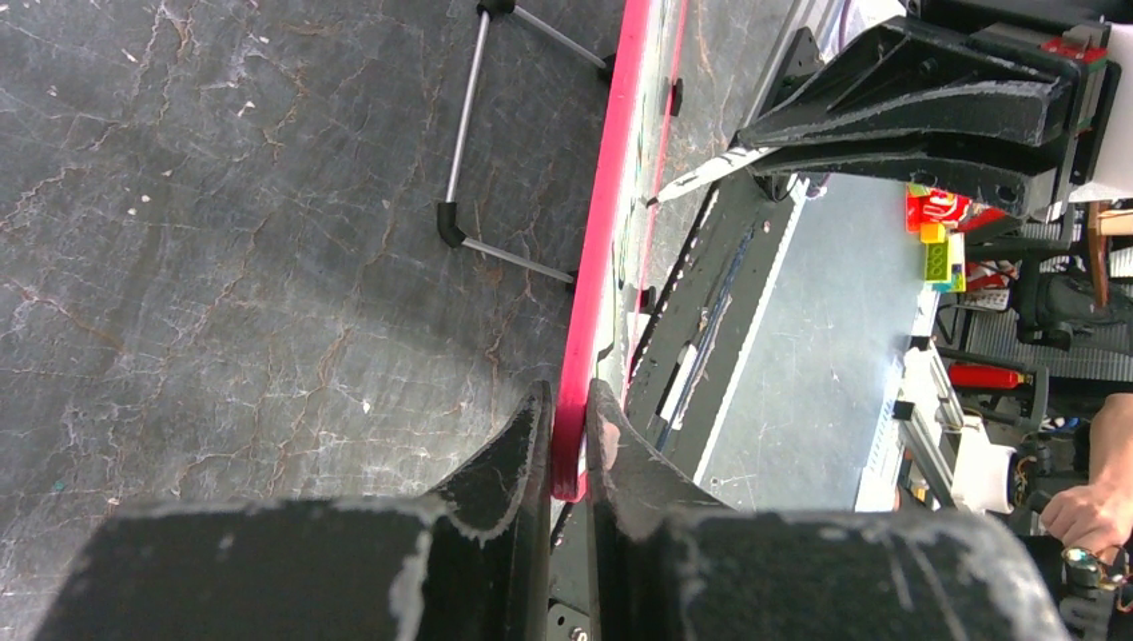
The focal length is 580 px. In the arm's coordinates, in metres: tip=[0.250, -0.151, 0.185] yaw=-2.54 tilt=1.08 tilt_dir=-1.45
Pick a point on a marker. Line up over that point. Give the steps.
Marker: at (738, 156)
Where the gripper would land: (333, 364)
Offset right in the picture ≈ 0.150 m
Offset up in the picture ≈ 0.101 m
Picture right, in the arm's axes = (cos(yaw), sin(yaw)) = (cos(-2.54), sin(-2.54)) = (-0.824, -0.566)
Picture up, in the arm's axes = (-sin(yaw), cos(yaw)) = (0.566, -0.824)
Move = offset right · picture right + offset up · picture up = 0.150 · (-0.824, -0.566) + 0.101 · (0.566, -0.824) = (-0.066, -0.168) m
Target = tip + move = (0.250, -0.151) + (-0.066, -0.168) = (0.184, -0.319) m
Distance to move = √((-0.066)² + (-0.168)²) = 0.180 m
Lined up before the move (within 0.02 m)? 0.180 ≥ 0.02, so no
